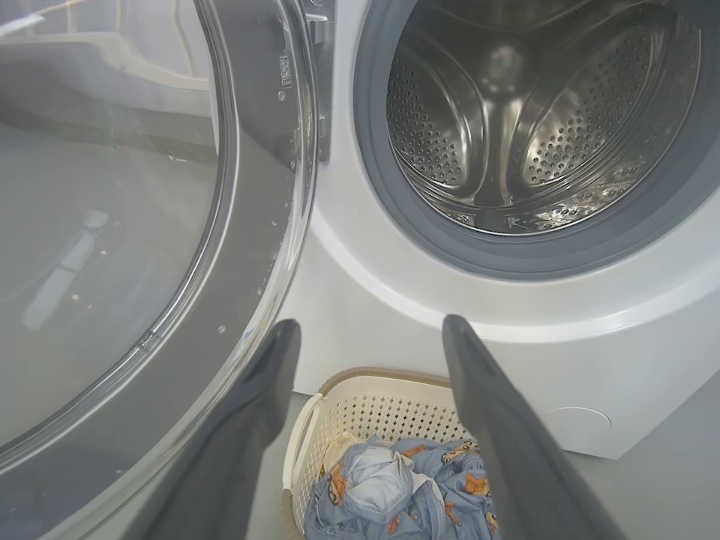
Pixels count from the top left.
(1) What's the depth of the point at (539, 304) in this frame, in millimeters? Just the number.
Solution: 400
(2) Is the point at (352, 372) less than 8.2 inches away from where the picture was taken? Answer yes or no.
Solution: No
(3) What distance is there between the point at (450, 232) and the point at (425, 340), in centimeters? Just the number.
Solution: 14.1
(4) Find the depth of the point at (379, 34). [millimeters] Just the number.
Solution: 275
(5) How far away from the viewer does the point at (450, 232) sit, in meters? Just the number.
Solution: 0.382
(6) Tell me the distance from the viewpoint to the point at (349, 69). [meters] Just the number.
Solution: 0.296
